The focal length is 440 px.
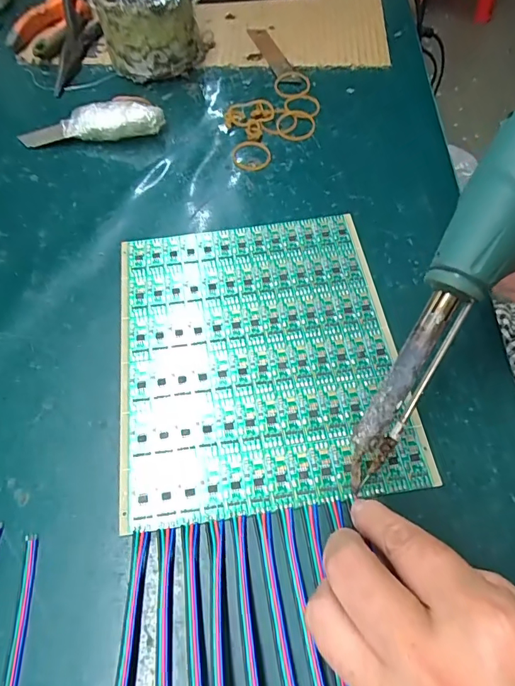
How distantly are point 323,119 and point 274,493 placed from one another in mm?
312

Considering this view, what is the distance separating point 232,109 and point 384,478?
1.069ft

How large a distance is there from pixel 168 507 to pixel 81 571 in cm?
5.0

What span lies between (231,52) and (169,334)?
33.6 centimetres

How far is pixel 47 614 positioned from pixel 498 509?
0.23 meters

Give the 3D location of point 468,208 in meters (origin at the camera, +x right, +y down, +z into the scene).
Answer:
(0.096, -0.061, 0.201)

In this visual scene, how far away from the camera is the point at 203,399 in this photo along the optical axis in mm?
257

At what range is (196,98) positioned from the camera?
413 millimetres

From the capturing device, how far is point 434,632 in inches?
5.50

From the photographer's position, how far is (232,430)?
0.811 ft

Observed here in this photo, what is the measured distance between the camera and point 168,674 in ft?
0.63

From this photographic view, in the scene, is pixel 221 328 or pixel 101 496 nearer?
pixel 101 496

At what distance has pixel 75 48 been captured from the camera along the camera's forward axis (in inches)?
17.29

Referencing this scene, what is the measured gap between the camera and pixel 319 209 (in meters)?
0.33

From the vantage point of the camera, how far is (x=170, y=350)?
0.901 feet

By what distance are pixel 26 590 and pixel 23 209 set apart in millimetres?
270

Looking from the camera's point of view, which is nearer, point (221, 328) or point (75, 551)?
point (75, 551)

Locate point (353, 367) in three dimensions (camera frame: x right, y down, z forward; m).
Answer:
(0.057, 0.014, 0.265)

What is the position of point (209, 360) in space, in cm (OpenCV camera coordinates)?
(-2.9, 1.1, 26.9)

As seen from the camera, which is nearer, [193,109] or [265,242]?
[265,242]

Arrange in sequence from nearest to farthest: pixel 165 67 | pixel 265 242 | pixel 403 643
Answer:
pixel 403 643 → pixel 265 242 → pixel 165 67

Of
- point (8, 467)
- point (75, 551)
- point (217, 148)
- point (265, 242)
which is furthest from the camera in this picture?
point (217, 148)

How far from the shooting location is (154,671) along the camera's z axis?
196mm
